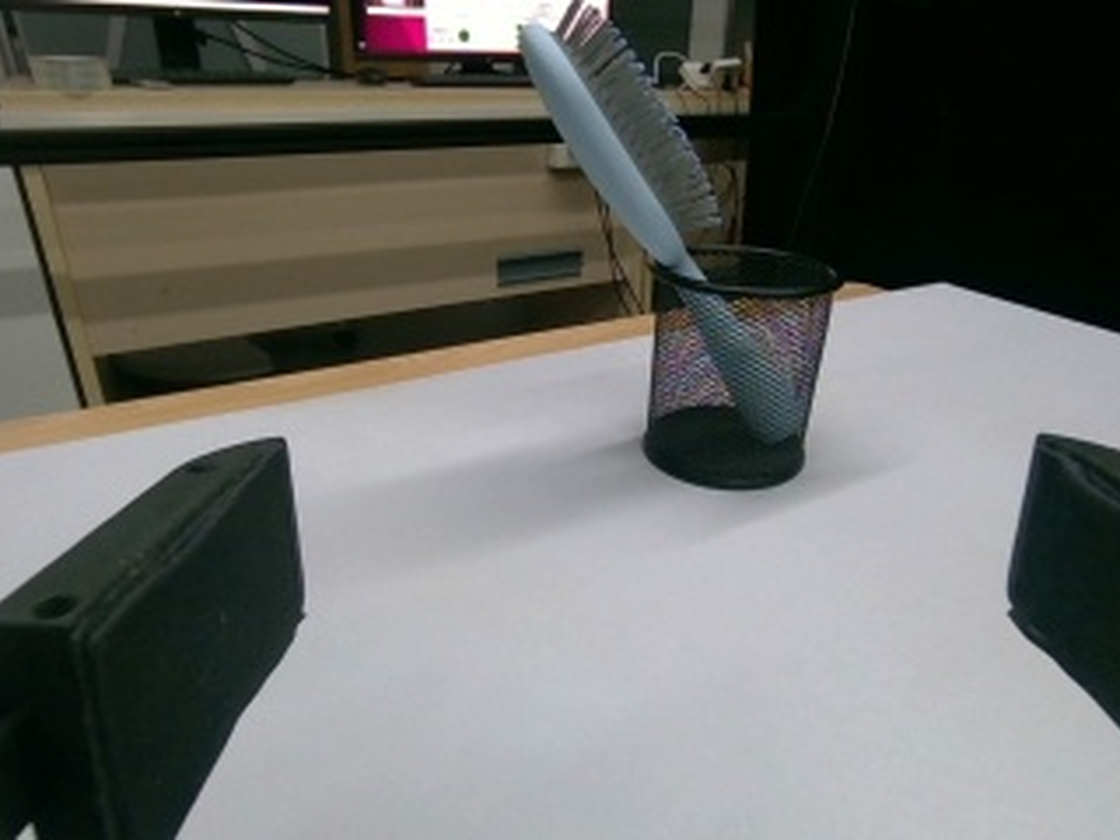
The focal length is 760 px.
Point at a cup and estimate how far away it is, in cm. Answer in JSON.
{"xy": [743, 320], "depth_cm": 32.4}
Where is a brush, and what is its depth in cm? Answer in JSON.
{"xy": [614, 120], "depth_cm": 30.4}
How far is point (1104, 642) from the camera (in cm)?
7.7
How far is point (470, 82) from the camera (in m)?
1.617
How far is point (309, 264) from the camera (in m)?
1.431
